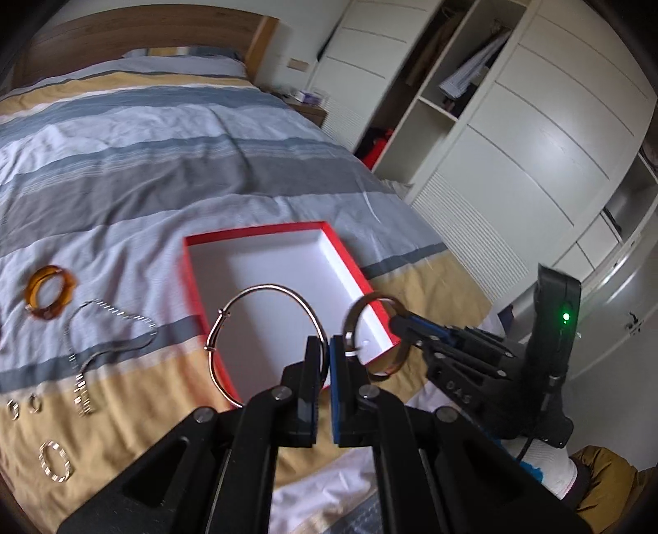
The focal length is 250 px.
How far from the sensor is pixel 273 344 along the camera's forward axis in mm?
267

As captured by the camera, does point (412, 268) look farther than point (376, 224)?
No

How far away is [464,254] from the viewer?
1.108 meters

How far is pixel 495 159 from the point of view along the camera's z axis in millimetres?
863

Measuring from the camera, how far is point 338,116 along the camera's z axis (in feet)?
4.934

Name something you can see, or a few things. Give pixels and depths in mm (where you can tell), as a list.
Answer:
- brown bangle (372, 304)
- white wardrobe (535, 144)
- sparkly ring (56, 460)
- amber bangle (49, 292)
- red box (295, 274): 336 mm
- thin silver bangle (263, 290)

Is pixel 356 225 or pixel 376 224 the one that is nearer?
pixel 356 225

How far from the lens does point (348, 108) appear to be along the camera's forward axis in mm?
1422

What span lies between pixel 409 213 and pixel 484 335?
467 millimetres

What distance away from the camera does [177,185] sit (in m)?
0.343

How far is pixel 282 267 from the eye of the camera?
333 millimetres

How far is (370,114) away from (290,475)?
65.60 inches

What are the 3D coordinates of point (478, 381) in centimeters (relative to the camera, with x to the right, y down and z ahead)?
(9.7, 6.7, 13.0)

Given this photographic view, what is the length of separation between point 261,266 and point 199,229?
4.06 inches

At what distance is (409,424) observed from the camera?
0.061 meters

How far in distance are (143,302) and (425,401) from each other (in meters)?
0.364

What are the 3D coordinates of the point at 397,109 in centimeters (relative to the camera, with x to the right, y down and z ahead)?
(46.9, -109.6, 134.0)
